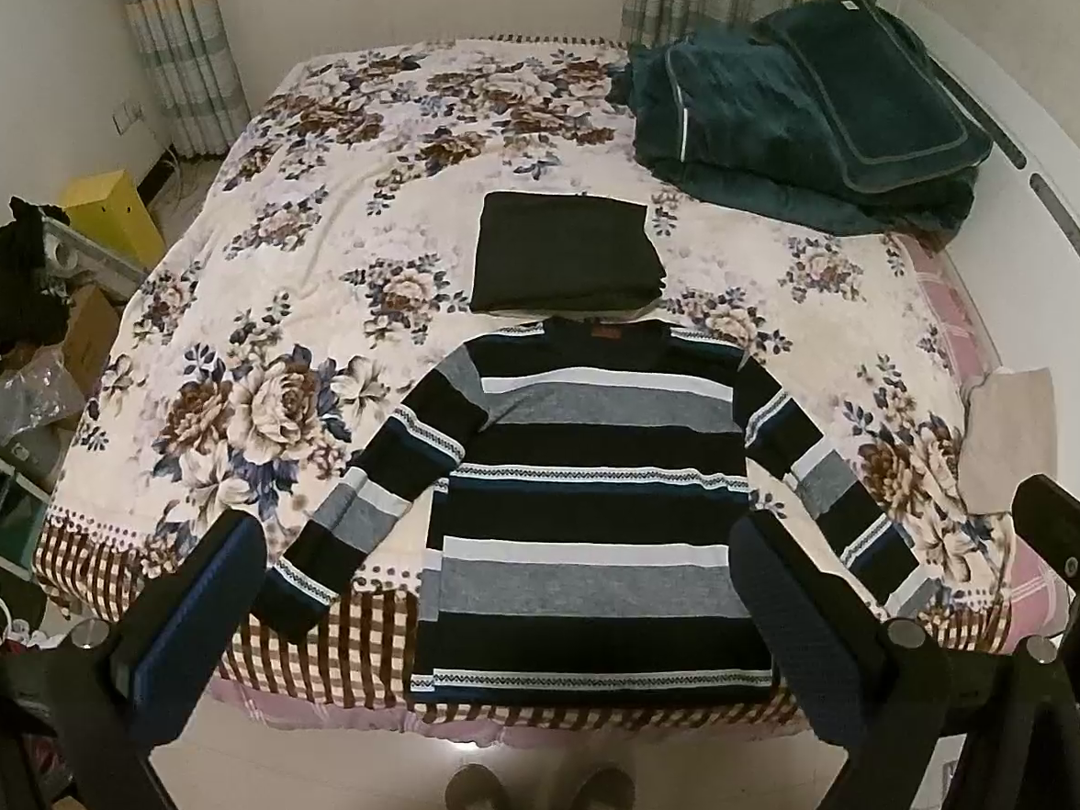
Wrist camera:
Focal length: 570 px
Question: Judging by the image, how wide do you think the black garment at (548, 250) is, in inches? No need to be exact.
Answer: around 12 in

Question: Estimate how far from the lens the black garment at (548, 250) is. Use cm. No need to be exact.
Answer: around 91 cm

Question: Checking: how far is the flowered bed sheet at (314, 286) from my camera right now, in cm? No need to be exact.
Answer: around 96 cm

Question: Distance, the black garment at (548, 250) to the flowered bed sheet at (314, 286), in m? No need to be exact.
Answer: around 0.41 m

